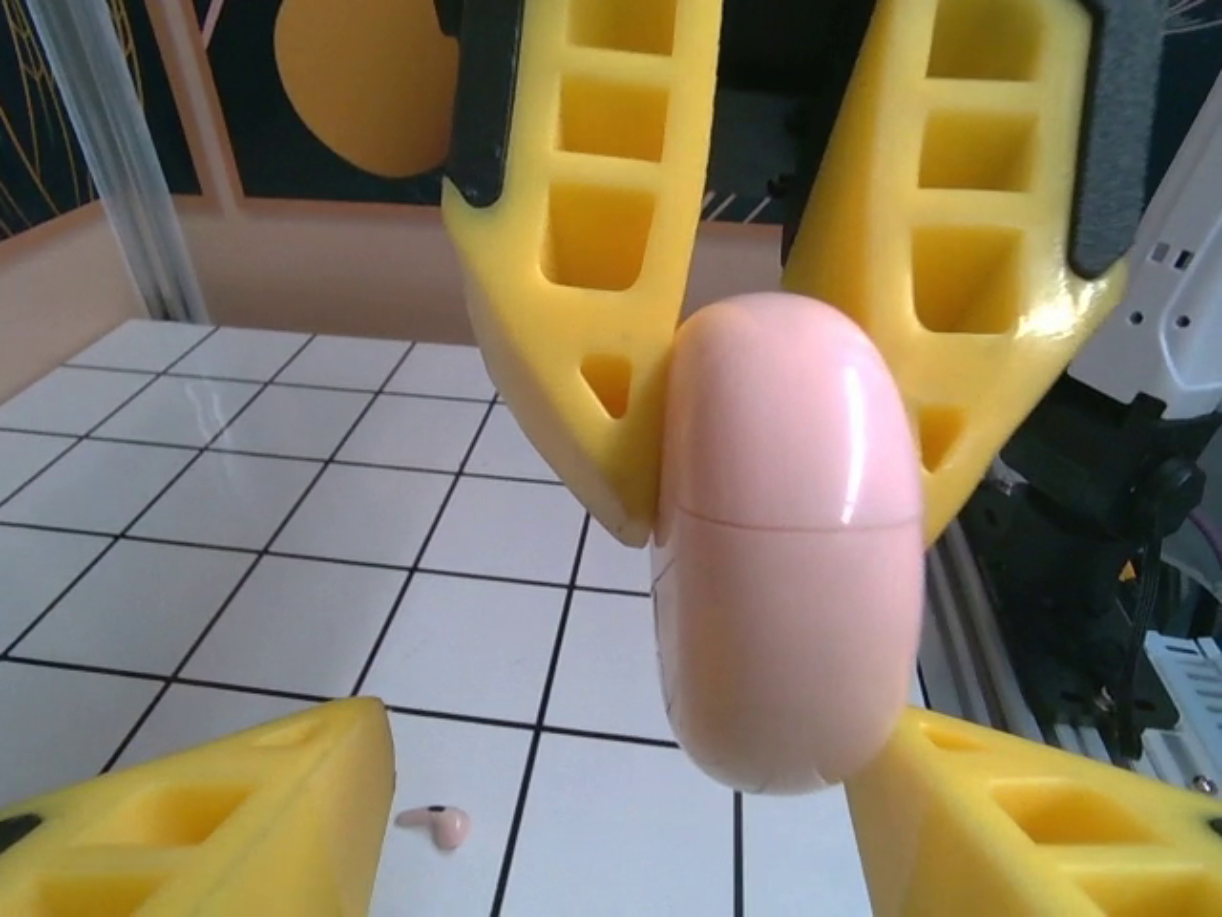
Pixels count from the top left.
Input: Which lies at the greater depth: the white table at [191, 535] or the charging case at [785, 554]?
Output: the white table
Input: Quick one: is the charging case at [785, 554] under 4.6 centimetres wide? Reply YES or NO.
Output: YES
